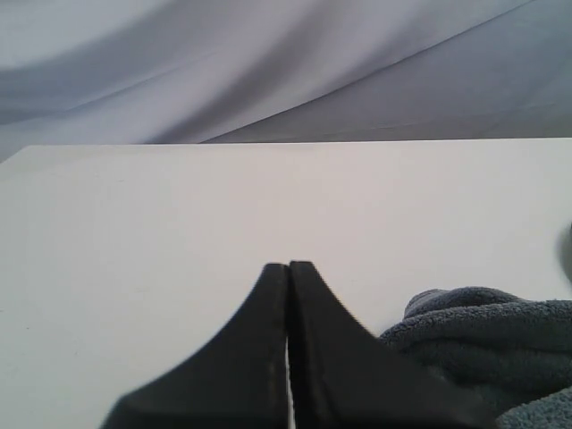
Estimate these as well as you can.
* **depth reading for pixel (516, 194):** 52.4cm.
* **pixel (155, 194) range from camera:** 58.8cm.
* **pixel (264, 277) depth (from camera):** 10.3cm.
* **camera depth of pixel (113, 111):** 111.0cm.
